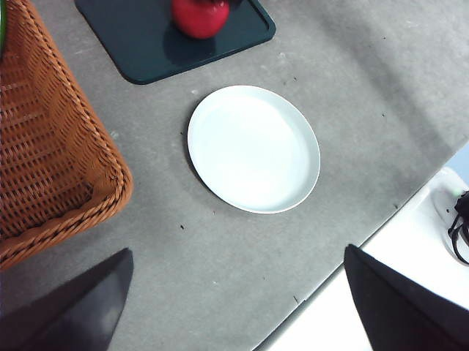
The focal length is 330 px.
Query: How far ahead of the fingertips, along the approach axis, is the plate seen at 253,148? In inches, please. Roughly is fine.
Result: I'd say 13 inches.
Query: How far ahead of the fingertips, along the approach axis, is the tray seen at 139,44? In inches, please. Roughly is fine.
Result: I'd say 15 inches.
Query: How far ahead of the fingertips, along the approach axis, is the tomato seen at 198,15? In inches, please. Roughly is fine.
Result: I'd say 15 inches.
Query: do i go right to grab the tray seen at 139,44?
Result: Nope
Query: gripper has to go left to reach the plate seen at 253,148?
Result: Nope
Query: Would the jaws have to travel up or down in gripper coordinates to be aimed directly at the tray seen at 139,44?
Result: For pointing at the tray seen at 139,44, the required vertical shift in gripper coordinates is up.
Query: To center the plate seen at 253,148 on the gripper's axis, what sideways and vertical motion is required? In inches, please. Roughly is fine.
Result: Move the gripper 1 inch right and 2 inches down.
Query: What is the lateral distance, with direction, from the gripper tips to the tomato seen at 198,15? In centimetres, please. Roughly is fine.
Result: It comes to 6 centimetres left.
